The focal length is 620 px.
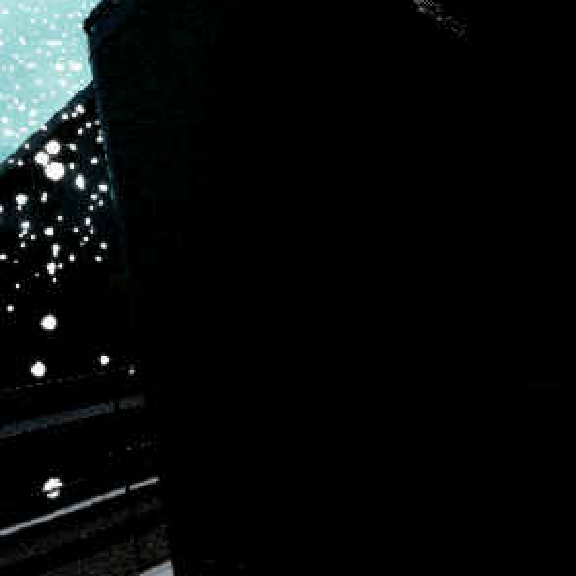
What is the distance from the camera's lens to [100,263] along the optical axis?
29.2 meters

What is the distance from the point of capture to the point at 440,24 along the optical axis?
1786mm

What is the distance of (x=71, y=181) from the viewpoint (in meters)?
30.7

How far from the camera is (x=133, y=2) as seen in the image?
113 inches

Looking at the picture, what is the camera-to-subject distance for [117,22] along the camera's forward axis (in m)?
2.99

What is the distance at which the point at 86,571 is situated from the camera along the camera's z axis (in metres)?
7.42

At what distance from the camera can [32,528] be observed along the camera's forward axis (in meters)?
9.60
